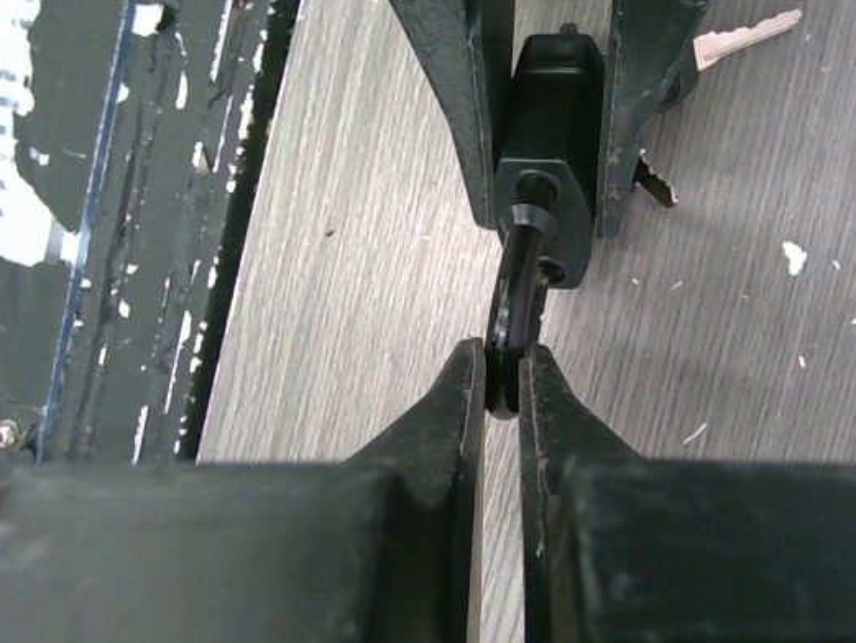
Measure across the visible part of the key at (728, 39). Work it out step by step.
Actual size ≈ 3.4 cm
Endpoints: (693, 56), (793, 10)
Size in pixels = √((793 − 693)² + (56 − 10)²) = 110 px
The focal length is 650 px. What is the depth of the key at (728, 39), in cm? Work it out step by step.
Depth = focal length × actual size ÷ size in pixels = 650 × 3.4 ÷ 110 = 20.1 cm
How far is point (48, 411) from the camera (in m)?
0.259
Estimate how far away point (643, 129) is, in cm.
14.3
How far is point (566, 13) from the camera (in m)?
0.218
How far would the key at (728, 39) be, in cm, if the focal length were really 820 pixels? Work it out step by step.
Depth = focal length × actual size ÷ size in pixels = 820 × 3.4 ÷ 110 = 25.3 cm
